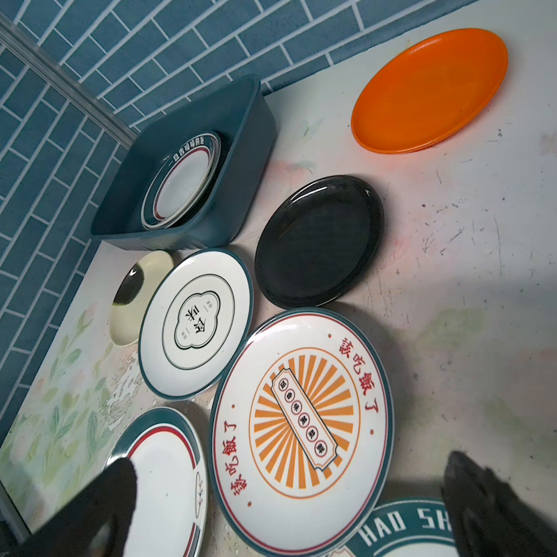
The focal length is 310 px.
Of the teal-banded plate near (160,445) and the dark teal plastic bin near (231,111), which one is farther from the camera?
The dark teal plastic bin
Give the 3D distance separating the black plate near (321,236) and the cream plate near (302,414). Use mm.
171 mm
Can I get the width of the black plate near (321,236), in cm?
15.0 cm
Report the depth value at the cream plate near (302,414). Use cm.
26.8 cm
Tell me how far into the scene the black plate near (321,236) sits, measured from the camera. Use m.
0.341 m
